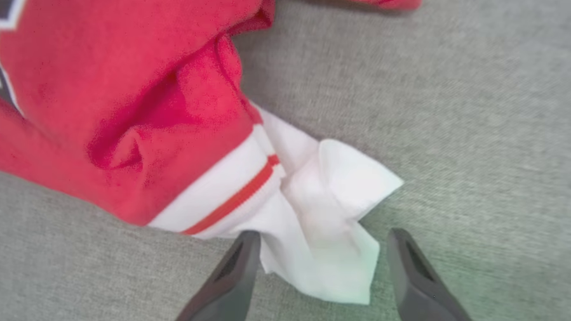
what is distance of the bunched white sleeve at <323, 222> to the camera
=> 109 mm from the camera.
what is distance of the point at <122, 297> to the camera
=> 139 mm from the camera.
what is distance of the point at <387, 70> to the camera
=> 134 mm from the camera.
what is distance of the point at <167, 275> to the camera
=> 136 mm from the camera.
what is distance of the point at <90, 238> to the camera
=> 147 mm from the camera.
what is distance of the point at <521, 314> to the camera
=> 105 mm from the camera.
